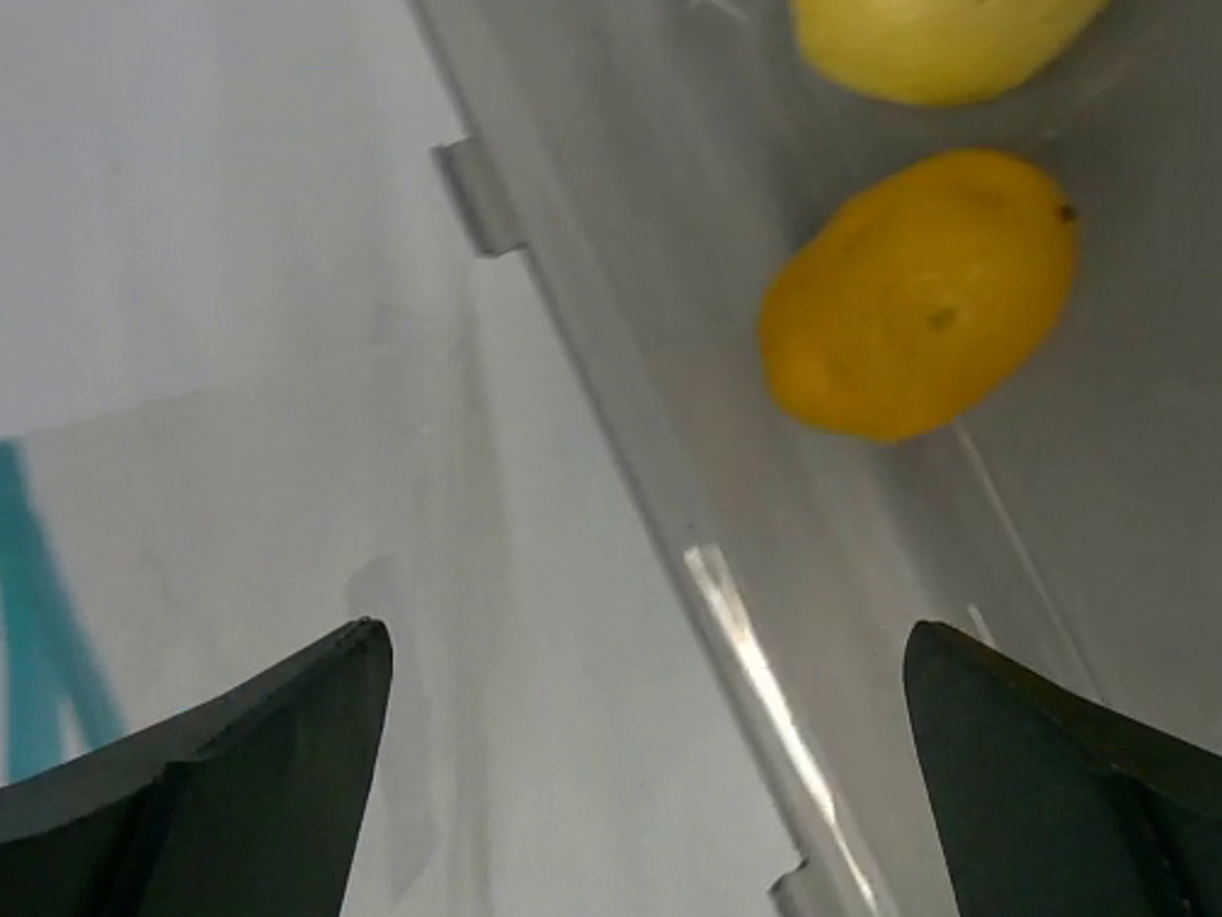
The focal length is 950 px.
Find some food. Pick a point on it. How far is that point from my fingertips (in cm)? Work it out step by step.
Where the fingertips would meet: pixel (643, 646), depth ~ 14.9 cm
Food: pixel (932, 282), depth ~ 22.8 cm
Forward = object depth - fingertip depth = 22.8 - 14.9 = 7.9 cm
Right of the fingertips ~ 6.9 cm
Down from the fingertips ~ -7.7 cm
Total distance = sqrt(forward**2 + right**2 + down**2) = sqrt(7.9**2 + 6.9**2 + (-7.7)**2) = 13.0 cm
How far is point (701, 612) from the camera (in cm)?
24.4
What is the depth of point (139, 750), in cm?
9.4
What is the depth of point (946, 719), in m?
0.130
